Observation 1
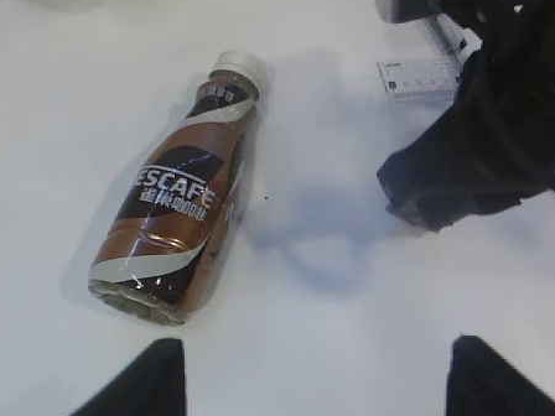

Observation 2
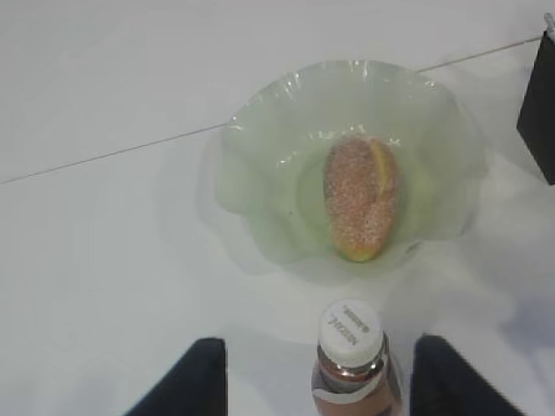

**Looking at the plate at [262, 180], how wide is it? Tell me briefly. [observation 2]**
228 millimetres

